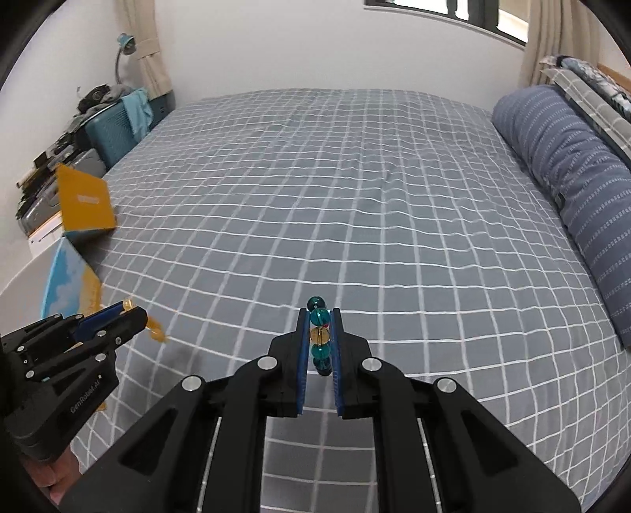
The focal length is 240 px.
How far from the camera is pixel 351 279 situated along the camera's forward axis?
0.977 ft

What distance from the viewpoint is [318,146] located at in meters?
0.572

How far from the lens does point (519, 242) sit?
1.089 ft

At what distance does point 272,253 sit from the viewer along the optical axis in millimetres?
333

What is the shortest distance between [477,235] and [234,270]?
384mm

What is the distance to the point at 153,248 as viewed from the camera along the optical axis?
1.143 feet

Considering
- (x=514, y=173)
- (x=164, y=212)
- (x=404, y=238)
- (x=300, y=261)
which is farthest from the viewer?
(x=514, y=173)

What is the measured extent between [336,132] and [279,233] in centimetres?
43.2

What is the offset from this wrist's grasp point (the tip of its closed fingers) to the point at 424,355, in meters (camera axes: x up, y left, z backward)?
(-0.067, -0.106, -0.095)

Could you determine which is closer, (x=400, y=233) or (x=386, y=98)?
(x=400, y=233)

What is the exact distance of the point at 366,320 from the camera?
258 millimetres

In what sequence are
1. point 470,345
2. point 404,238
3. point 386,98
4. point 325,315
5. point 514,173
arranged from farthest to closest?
point 386,98 > point 514,173 > point 404,238 > point 470,345 > point 325,315

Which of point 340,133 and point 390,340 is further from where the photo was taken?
point 340,133

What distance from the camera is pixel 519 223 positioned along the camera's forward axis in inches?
14.43

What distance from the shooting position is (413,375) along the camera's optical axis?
8.33 inches

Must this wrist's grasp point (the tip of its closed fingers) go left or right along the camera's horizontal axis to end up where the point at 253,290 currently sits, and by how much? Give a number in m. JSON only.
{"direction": "left", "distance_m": 0.086}

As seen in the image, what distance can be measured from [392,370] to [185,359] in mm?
247

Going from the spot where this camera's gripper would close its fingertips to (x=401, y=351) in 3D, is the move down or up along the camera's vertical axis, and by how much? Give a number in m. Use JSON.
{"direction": "down", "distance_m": 0.061}

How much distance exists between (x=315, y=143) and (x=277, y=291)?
0.451 meters

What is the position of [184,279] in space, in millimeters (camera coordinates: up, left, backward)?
(-32, 194, -302)

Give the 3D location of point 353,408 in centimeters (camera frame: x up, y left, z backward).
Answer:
(-4.4, -0.9, -6.0)

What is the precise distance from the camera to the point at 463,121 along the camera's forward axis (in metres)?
0.649

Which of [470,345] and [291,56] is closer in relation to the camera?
[470,345]

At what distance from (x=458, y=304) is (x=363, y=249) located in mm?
149

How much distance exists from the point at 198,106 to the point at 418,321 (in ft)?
3.893

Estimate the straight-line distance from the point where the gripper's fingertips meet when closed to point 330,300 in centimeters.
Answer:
15.0

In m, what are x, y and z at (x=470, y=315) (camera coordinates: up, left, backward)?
(-0.070, -0.180, -0.250)
